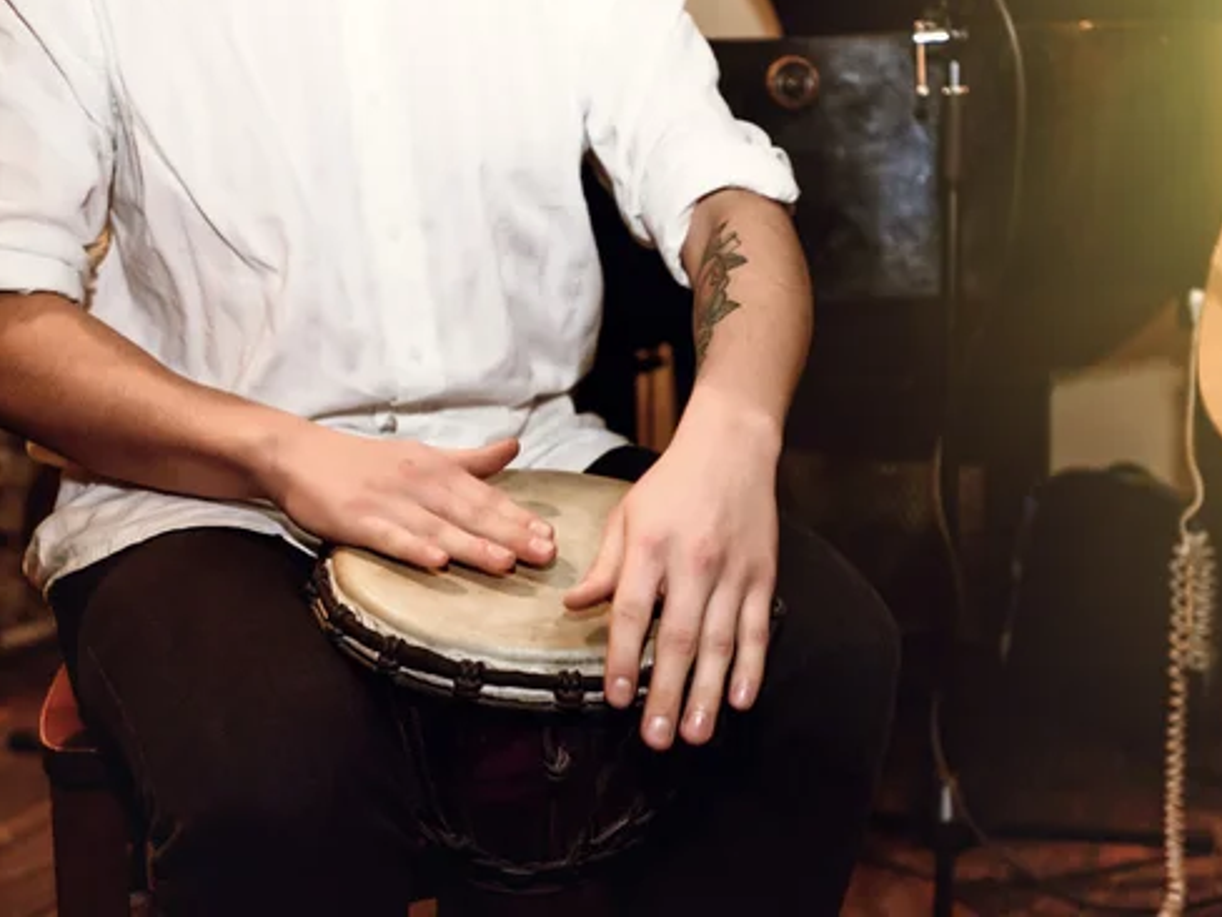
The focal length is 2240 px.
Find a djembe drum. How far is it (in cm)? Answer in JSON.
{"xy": [504, 697], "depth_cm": 125.5}
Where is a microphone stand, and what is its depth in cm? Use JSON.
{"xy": [952, 291], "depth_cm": 191.9}
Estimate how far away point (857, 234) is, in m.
2.038
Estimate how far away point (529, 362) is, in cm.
161.4
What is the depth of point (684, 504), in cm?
130.9
